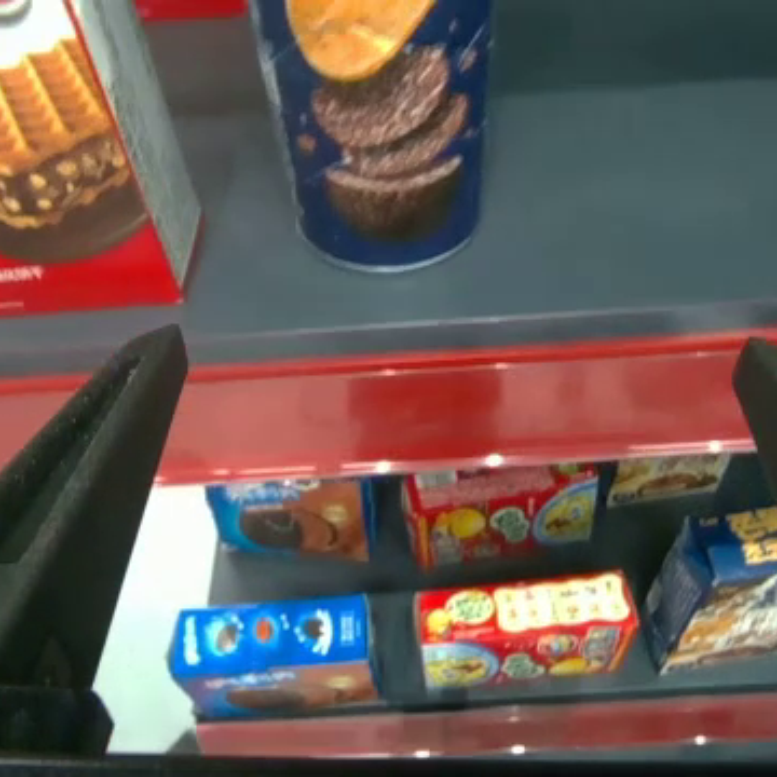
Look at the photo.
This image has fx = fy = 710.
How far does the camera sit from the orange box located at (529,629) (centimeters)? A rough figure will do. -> ~48cm
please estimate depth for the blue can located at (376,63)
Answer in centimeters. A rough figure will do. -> ~19cm
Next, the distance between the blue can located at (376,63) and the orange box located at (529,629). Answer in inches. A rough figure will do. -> ~15in
